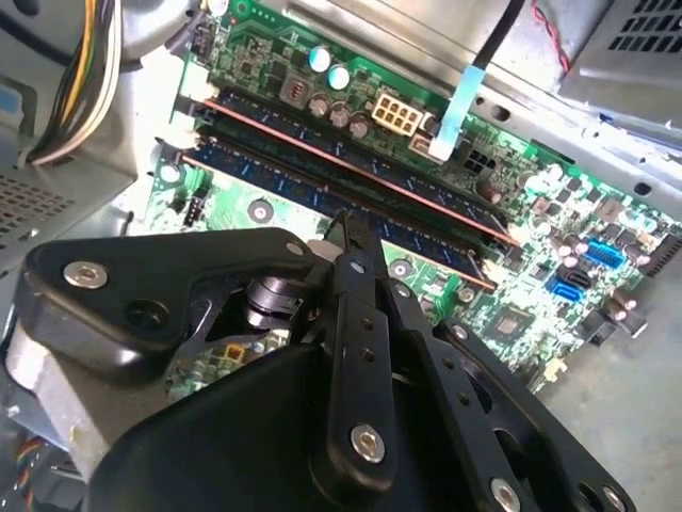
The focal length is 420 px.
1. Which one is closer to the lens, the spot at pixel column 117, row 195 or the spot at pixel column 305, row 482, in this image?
the spot at pixel column 305, row 482
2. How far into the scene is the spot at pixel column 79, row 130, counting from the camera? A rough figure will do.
roughly 17 centimeters
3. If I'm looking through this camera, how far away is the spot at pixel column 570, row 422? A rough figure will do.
roughly 23 centimeters
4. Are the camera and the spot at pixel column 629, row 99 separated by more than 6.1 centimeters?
yes
